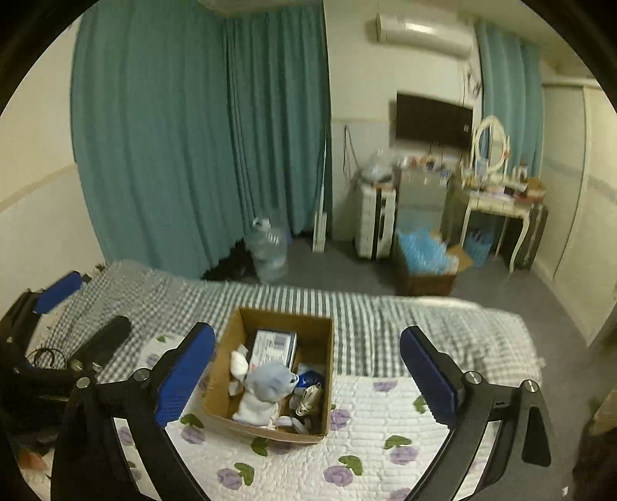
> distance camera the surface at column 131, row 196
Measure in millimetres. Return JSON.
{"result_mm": 938}
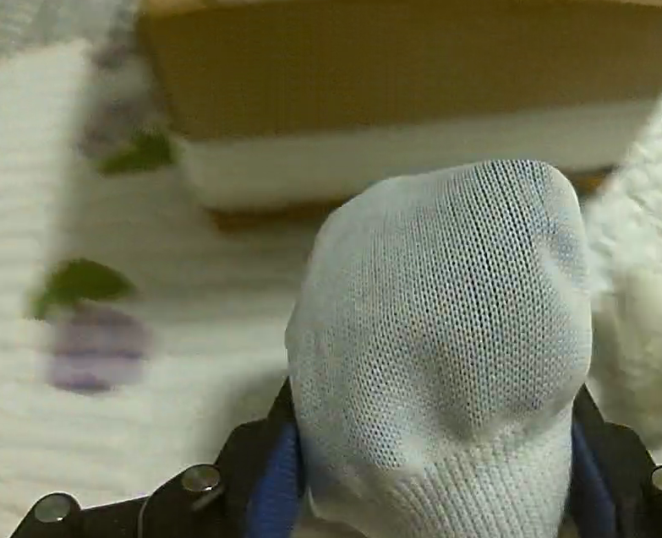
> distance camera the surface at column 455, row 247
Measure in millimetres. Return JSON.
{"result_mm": 90}
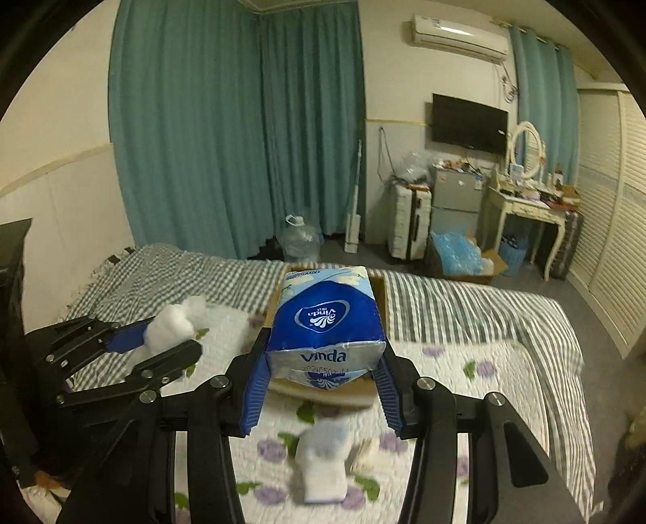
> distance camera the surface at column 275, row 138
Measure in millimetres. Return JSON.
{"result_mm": 1983}
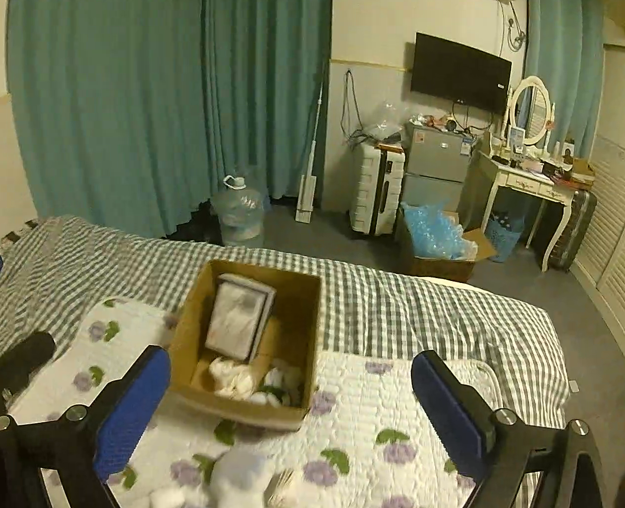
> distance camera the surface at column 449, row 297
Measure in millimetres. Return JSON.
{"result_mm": 592}
